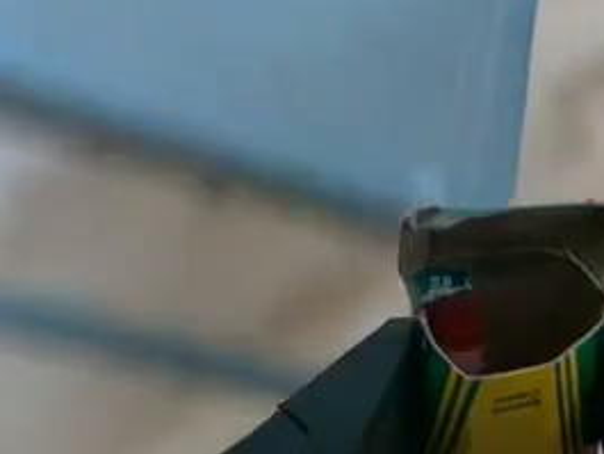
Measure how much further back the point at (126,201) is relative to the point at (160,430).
50 mm

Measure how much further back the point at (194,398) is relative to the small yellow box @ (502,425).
203 mm

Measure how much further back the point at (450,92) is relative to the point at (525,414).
110 mm

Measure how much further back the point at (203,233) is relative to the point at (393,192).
155 mm

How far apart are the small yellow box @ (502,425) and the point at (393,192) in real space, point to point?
93 mm

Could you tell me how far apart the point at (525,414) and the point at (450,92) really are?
126 mm

